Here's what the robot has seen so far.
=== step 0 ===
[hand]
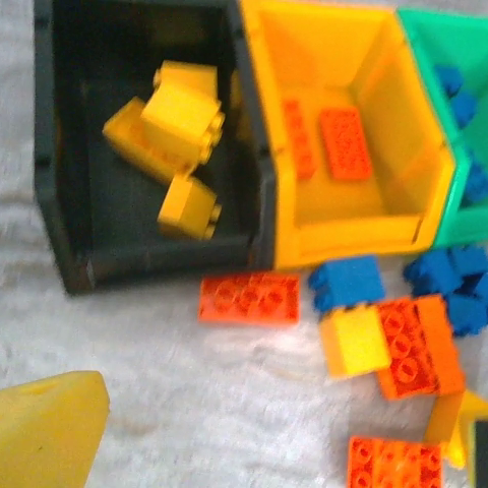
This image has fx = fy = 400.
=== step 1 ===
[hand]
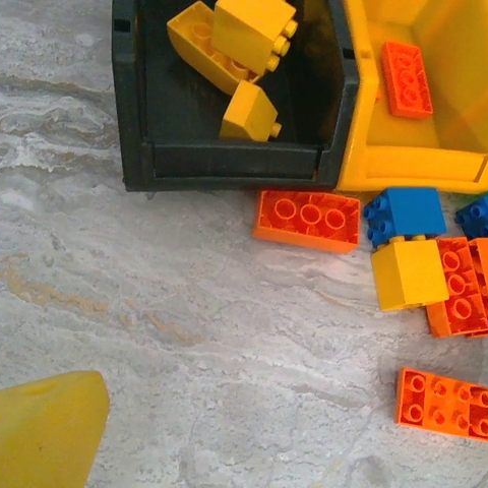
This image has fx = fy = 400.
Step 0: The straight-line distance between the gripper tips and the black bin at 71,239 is 17 centimetres.
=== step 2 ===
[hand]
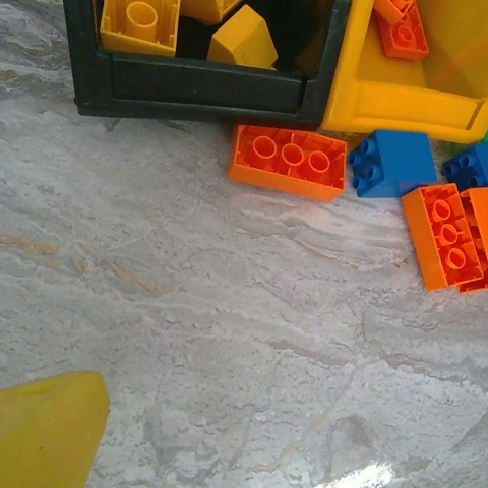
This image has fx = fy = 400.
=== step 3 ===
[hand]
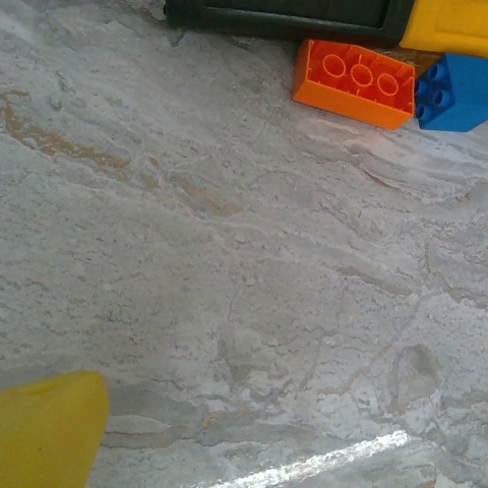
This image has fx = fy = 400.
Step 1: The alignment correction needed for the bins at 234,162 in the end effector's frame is 4 centimetres to the left and 2 centimetres up.
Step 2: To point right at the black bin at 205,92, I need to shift 5 centimetres to the left and 6 centimetres up.
